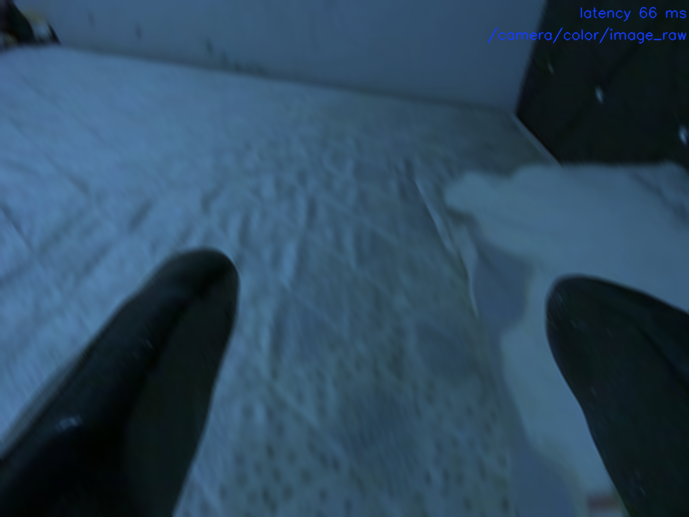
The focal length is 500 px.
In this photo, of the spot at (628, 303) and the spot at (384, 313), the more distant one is the spot at (384, 313).
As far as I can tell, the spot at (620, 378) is 7.7 centimeters from the camera.
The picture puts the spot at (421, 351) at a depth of 49.8 centimeters.
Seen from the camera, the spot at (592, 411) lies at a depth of 8.6 centimeters.
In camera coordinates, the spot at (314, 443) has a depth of 39.0 centimeters.
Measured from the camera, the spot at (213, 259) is 9.7 centimeters away.
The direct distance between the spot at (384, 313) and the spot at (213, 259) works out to 45.2 centimeters.
